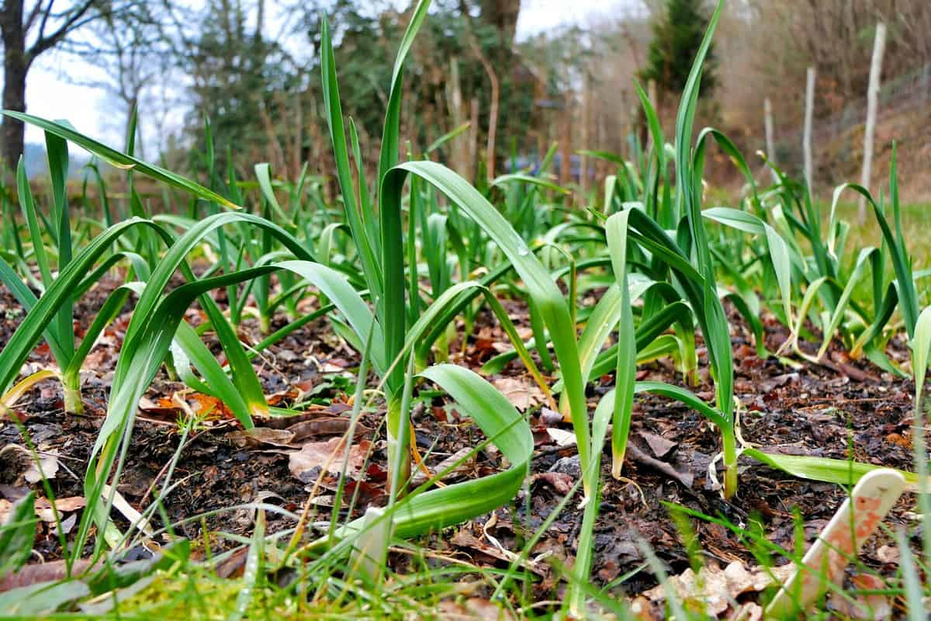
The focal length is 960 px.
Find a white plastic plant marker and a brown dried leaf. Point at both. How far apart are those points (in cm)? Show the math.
White plastic plant marker: at (371, 546), depth ≈ 62.1 cm
Brown dried leaf: at (327, 459), depth ≈ 86.0 cm
Gap in the image plane ≈ 6.6 cm
Depth gap = 86.0 − 62.1 = 23.9 cm
Total distance = √(gap in the image plane² + depth gap²) = √(6.6² + 23.9²) = 24.8 cm
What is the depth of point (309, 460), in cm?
84.8
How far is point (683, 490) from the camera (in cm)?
79.8
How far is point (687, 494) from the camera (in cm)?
79.4
